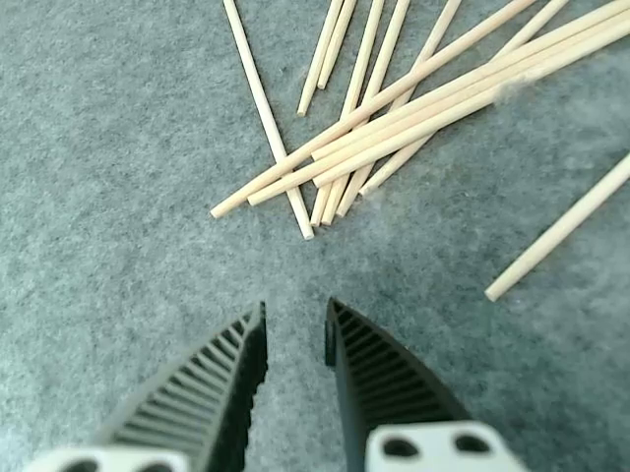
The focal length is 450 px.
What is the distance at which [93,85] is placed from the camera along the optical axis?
8.58 inches

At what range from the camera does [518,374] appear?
0.12m

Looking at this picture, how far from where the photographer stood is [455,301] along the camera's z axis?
13.4 centimetres

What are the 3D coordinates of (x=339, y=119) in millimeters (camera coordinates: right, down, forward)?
(12, -43, 171)

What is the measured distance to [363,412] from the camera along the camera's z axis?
81 millimetres

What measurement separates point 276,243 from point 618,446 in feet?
0.38

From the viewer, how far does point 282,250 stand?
0.517 feet

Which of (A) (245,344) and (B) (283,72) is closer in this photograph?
(A) (245,344)

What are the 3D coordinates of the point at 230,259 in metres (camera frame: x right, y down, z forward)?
(-0.028, 0.010, 0.163)

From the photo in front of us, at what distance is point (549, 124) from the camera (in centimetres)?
15.1

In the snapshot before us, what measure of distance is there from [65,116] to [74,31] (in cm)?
5.1

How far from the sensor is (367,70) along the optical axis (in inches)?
6.85

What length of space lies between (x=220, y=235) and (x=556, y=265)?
4.41 inches

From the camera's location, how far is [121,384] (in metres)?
0.16

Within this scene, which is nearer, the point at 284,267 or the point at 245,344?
the point at 245,344

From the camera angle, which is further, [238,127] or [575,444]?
[238,127]
